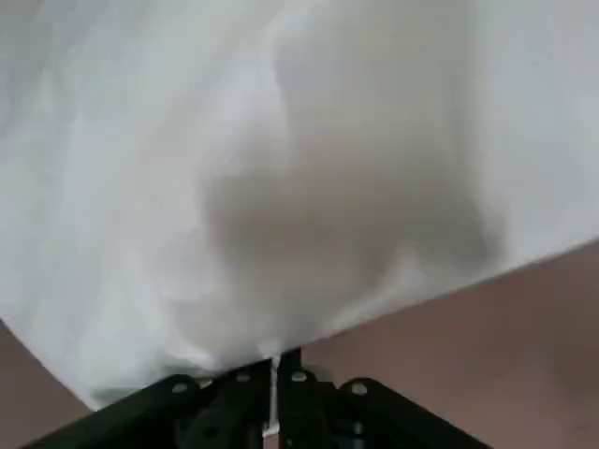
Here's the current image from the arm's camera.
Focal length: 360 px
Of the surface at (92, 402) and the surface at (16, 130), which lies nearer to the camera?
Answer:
The surface at (16, 130).
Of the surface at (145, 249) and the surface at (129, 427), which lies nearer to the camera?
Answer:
The surface at (129, 427).
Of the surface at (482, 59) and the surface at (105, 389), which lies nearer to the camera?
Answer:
The surface at (482, 59).
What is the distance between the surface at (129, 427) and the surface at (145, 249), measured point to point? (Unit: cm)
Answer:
Roughly 7 cm.
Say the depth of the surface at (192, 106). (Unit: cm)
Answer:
Roughly 12 cm.
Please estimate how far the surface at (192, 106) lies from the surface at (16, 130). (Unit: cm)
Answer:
Roughly 7 cm.
